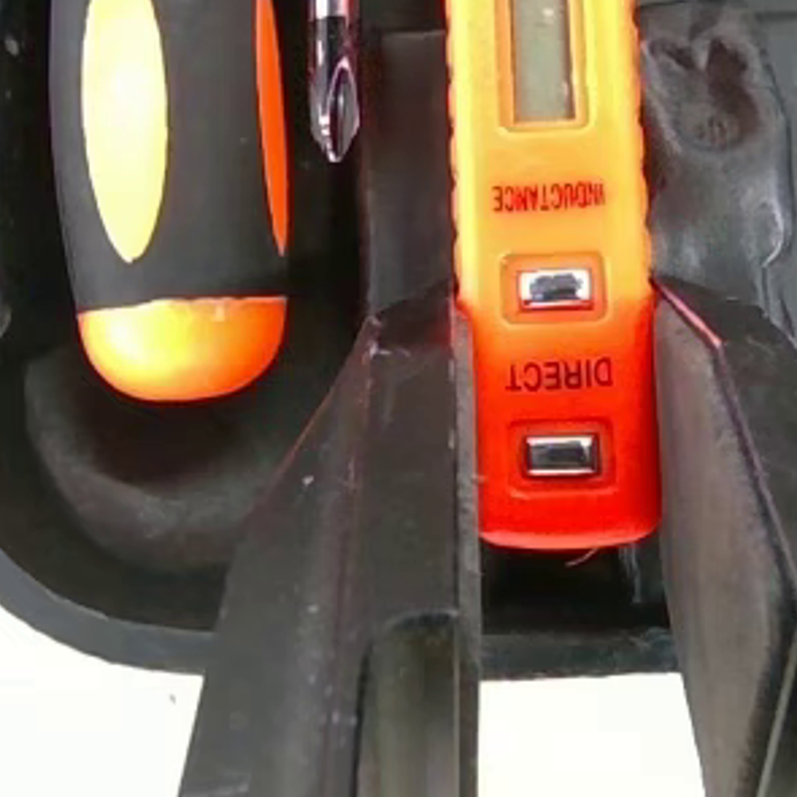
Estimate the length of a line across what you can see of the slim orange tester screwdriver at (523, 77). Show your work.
Actual span: about 1.7 cm
Edges: (451, 81), (635, 73)
Span in pixels = sqrt((635 - 451)^2 + (81 - 73)^2) = 184 px
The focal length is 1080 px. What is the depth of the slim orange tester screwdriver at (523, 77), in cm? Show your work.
Depth = focal length * actual span / span in pixels = 1080 * 1.7 / 184 = 10.0 cm
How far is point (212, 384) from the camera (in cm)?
10.8
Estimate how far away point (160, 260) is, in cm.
10.3
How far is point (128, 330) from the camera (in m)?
0.104
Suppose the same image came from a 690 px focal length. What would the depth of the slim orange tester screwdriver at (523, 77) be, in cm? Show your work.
Depth = focal length * actual span / span in pixels = 690 * 1.7 / 184 = 6.4 cm
